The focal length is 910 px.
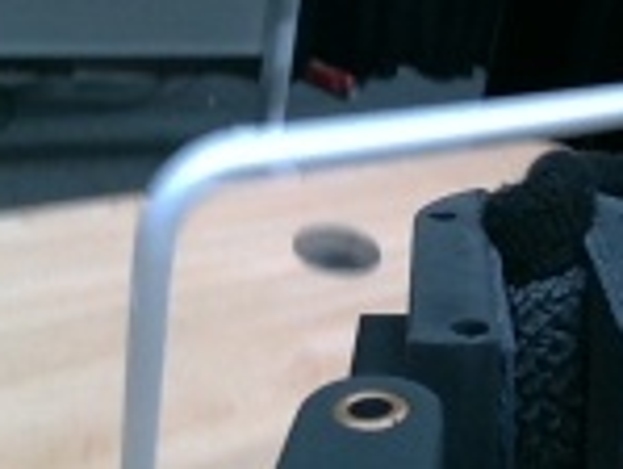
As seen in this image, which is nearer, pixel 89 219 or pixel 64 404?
pixel 64 404

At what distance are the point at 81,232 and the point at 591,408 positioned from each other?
1.426 ft

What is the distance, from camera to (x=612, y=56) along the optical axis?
4.916 feet

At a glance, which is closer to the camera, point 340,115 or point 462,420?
point 462,420

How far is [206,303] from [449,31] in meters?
2.244

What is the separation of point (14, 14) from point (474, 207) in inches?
66.27

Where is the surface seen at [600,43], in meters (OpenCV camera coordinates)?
(0.486, -0.321, 1.472)

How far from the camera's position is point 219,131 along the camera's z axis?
2092mm

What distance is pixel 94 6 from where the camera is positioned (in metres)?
1.712

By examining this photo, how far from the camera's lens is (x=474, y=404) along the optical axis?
8.0 cm

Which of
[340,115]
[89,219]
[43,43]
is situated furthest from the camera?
[340,115]

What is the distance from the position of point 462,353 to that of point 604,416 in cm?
1.6

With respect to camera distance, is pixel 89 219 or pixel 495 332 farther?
pixel 89 219

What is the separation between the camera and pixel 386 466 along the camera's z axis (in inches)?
2.57

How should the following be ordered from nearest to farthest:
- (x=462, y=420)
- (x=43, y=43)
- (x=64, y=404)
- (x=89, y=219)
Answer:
(x=462, y=420) → (x=64, y=404) → (x=89, y=219) → (x=43, y=43)

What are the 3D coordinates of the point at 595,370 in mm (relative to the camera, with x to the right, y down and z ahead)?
(29, 14, 88)

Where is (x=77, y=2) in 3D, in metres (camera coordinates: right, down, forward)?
(-0.412, -0.418, 1.695)

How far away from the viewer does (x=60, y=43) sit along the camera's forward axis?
1725 mm

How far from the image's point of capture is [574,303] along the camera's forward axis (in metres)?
0.097

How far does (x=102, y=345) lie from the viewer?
423 mm

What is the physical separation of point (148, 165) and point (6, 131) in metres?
0.300

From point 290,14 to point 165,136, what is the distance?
0.416 m

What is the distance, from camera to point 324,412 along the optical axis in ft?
0.238
